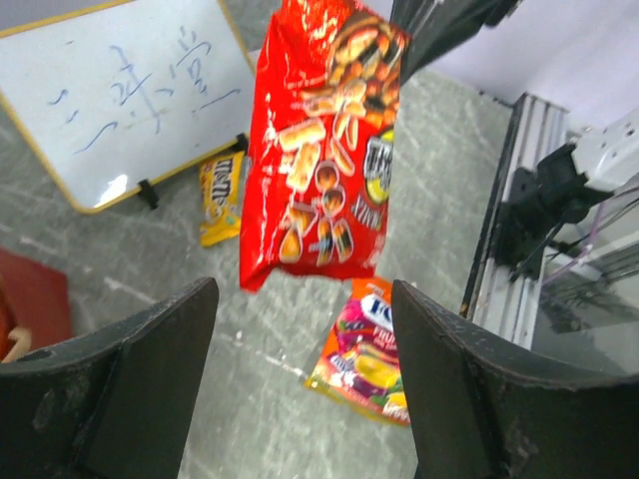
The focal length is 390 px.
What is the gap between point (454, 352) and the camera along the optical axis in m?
0.079

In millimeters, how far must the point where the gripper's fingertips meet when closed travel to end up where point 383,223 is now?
71

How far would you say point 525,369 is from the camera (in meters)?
0.066

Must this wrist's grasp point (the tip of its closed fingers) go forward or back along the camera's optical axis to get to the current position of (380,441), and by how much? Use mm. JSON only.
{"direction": "back", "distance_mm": 62}

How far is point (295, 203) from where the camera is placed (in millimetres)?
156

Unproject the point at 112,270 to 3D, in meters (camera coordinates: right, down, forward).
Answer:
(-0.252, 0.035, 0.475)

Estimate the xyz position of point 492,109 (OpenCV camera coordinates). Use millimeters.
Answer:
(325, -248, 723)

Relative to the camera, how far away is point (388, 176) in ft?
0.627

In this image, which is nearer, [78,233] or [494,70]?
[78,233]

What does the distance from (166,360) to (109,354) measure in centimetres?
1.0

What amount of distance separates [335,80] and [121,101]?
0.418m

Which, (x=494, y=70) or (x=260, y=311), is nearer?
(x=260, y=311)

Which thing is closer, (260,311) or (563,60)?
(260,311)

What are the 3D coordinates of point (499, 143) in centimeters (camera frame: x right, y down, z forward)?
(32.2, -17.6, 69.0)

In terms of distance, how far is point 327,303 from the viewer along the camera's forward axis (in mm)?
509

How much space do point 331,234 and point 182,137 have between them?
0.416m

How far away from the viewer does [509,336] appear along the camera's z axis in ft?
1.764

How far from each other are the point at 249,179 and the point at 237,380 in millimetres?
352

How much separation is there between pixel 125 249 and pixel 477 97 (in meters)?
0.657

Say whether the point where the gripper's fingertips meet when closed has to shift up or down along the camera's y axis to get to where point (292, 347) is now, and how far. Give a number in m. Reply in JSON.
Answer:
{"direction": "down", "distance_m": 0.110}

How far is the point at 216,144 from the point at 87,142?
0.512ft

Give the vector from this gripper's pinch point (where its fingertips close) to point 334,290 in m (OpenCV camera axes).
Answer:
(0.021, 0.046, 0.368)

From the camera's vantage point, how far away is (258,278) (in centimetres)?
15.7

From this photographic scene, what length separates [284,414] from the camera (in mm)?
446

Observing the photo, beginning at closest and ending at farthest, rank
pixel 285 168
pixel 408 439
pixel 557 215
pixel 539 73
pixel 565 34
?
pixel 408 439
pixel 285 168
pixel 557 215
pixel 565 34
pixel 539 73

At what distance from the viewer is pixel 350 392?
437 millimetres

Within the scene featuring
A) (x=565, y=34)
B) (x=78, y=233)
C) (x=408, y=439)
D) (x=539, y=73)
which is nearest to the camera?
(x=408, y=439)
